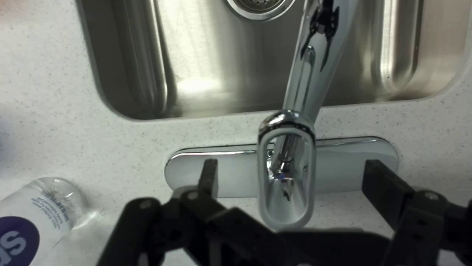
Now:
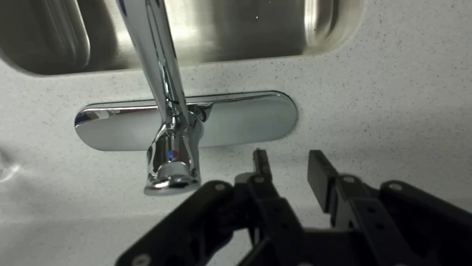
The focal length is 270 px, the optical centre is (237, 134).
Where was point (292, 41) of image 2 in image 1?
[366, 88]
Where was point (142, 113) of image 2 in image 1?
[235, 159]
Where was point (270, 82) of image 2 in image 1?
[370, 127]
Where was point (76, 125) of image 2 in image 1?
[165, 169]
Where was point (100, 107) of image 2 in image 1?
[194, 152]
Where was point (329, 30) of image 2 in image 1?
[409, 77]
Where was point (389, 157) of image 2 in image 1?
out of view
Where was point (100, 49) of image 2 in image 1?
[175, 96]
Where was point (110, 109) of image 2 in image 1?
[203, 154]
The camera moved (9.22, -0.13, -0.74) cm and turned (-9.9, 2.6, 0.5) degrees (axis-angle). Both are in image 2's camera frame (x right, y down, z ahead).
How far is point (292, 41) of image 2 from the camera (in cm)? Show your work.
Same point in image 1: (366, 88)
Lens distortion: small
Corrected for the turn = (366, 88) rotated by (9.9, -2.6, -0.5) degrees = (356, 38)
Disparity in x = 356 - 292 = 64 px
Pixels from centre = 356 - 237 = 119 px
Depth = (focal length * move right - pixels from centre * move ahead) / disparity = (270 * 9.22 - 119 * (-0.74)) / 64 = (2489.4 - (-88.06)) / 64 = 2577.46 / 64 = 40.3 cm
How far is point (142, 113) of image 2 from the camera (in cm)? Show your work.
Same point in image 1: (235, 159)
Lens distortion: small
Corrected for the turn = (235, 159) rotated by (9.9, -2.6, -0.5) degrees = (223, 112)
Disparity in x = 223 - 142 = 81 px
Pixels from centre = 223 - 237 = -14 px
Depth = (focal length * move right - pixels from centre * move ahead) / disparity = (270 * 9.22 - (-14) * (-0.74)) / 81 = (2489.4 - 10.36) / 81 = 2479.04 / 81 = 30.6 cm
